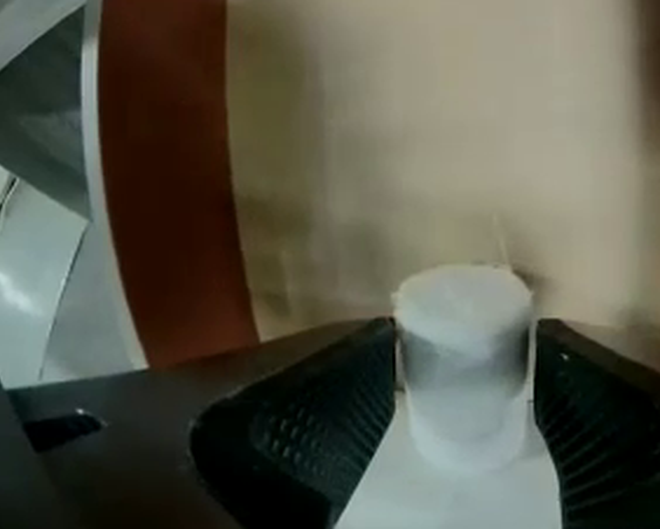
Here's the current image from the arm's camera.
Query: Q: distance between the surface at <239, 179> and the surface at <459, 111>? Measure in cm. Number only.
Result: 9.9
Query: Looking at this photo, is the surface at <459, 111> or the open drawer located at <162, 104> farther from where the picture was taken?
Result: open drawer located at <162, 104>
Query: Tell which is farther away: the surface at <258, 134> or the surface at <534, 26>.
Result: surface at <258, 134>
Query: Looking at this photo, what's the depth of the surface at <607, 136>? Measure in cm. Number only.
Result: 7.3
